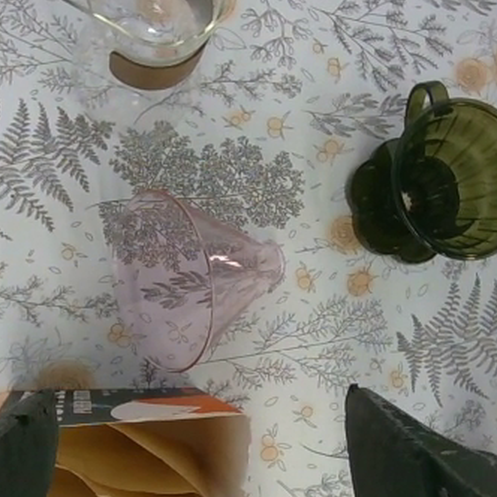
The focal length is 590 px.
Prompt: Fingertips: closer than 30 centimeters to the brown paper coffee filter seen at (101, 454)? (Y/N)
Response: Y.

